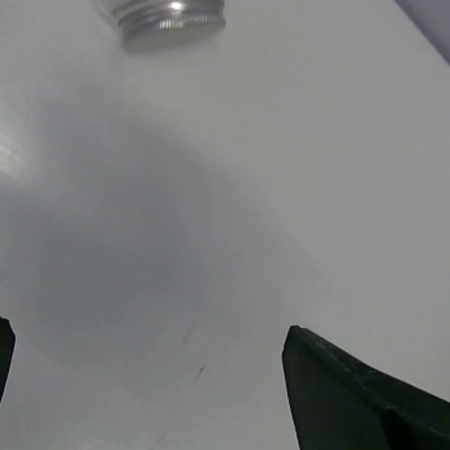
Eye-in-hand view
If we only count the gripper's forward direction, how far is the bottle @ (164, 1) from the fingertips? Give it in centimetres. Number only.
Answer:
21.9
